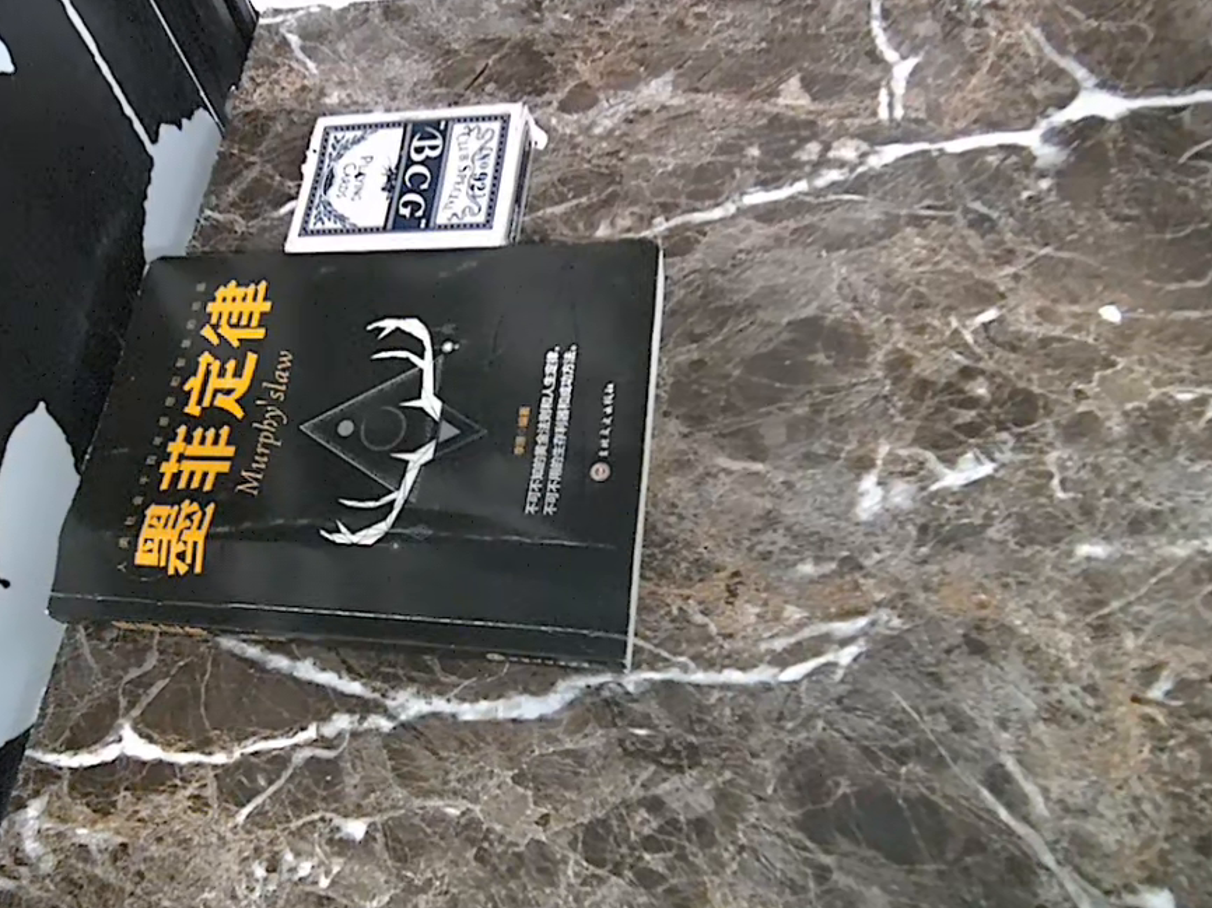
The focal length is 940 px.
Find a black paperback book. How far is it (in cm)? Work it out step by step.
Position in the image: (378, 426)
Opposite edges: (340, 640), (373, 253)
Apparent size = sqrt((373 - 340)^2 + (640 - 253)^2) = 388 px
Real size ≈ 14.4 cm
Distance from the camera = focal length * real size / apparent size = 940 * 14.4 / 388 = 34.9 cm
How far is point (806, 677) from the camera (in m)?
0.284
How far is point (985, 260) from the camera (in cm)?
32.4
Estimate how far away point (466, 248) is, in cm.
35.5
